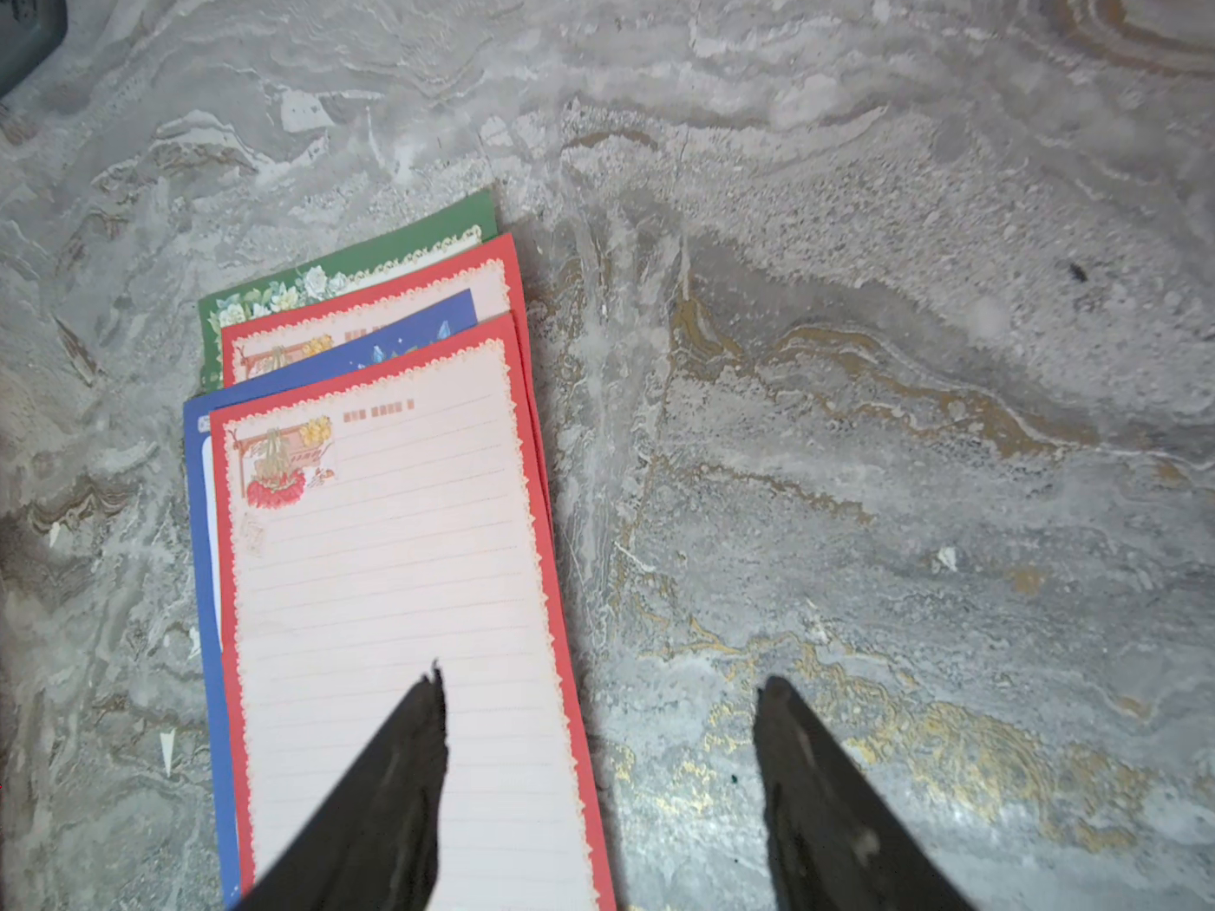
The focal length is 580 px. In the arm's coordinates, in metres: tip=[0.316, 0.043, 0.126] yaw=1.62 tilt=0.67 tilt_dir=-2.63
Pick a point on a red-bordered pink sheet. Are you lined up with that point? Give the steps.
Red-bordered pink sheet: pixel (379, 479)
Spot straight below the gripper: (717, 579)
Gap right in the image: about -0.143 m
Gap up in the image: about 0.030 m
Image right, in the arm's axes = (cos(yaw), sin(yaw)) = (cos(1.62), sin(1.62)) = (-0.049, 0.999)
Image up, in the arm's axes = (-sin(yaw), cos(yaw)) = (-0.999, -0.049)
Move = gap right * image right + gap up * image up = -0.143 * (-0.049, 0.999) + 0.030 * (-0.999, -0.049) = (-0.023, -0.144) m
Target = tip + move = (0.316, 0.043) + (-0.023, -0.144) = (0.293, -0.101) m
Length of the move = sqrt((-0.023)^2 + (-0.144)^2) = 0.146 m
Lined up (within 0.02 m)? 0.146 >= 0.02, so no
